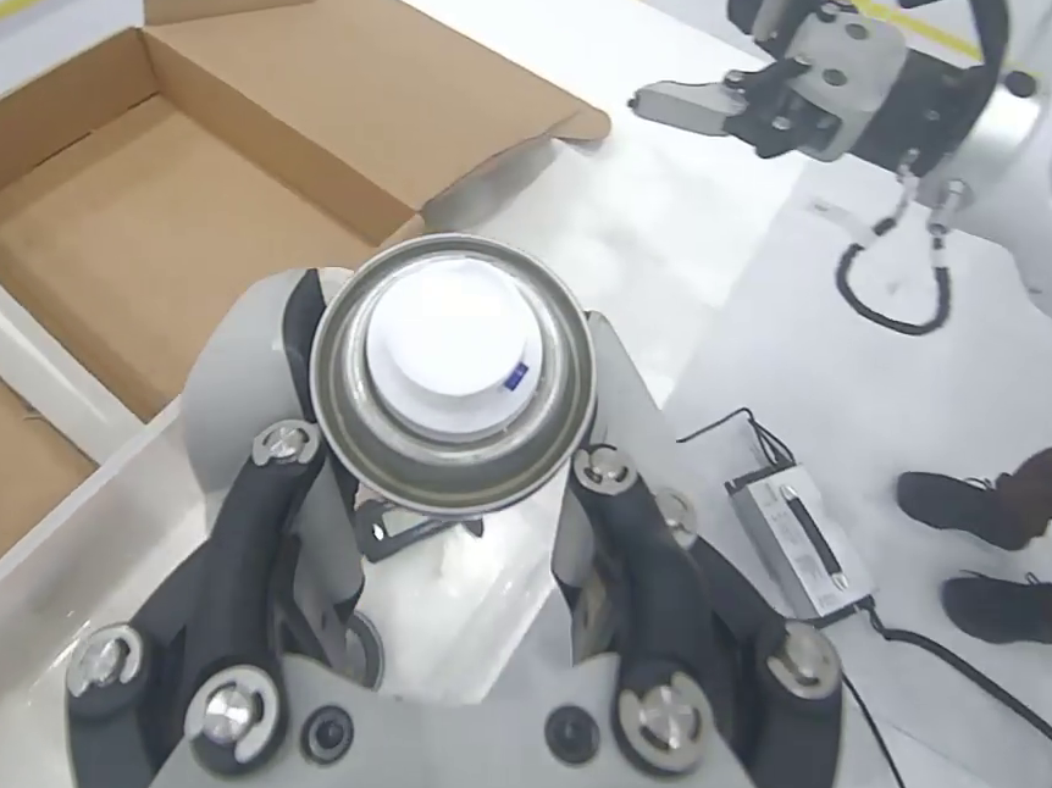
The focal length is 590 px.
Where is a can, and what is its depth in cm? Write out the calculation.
Location: (453, 370)
Endpoints: (310, 376), (594, 376)
Size in pixels = 594 − 310 = 284 px
Real size ≈ 4.9 cm
Distance from the camera = focal length × real size ÷ size in pixels = 590 × 4.9 ÷ 284 = 10.2 cm
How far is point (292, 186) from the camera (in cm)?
48.9
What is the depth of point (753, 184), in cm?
53.5
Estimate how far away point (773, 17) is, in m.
0.325
